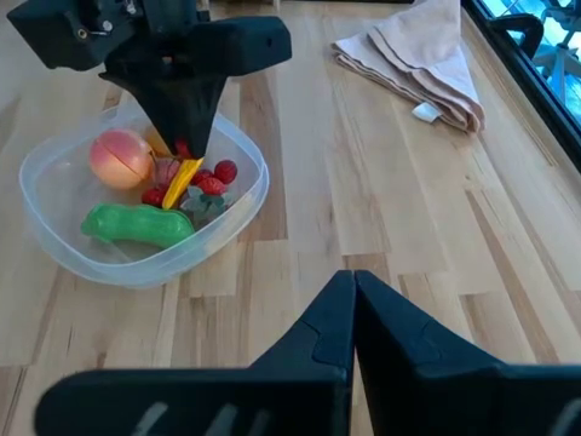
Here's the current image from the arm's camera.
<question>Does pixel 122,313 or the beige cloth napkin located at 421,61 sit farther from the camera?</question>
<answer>The beige cloth napkin located at 421,61.</answer>
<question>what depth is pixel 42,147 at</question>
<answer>33.8 centimetres.</answer>
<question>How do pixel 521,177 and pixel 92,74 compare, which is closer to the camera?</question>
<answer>Pixel 521,177.</answer>
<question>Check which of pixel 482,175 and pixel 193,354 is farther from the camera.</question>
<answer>Pixel 482,175.</answer>
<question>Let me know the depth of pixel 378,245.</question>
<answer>33.5 centimetres.</answer>
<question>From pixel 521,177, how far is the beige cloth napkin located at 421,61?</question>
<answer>20.0 centimetres.</answer>
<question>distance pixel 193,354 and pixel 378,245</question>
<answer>16.9 centimetres.</answer>
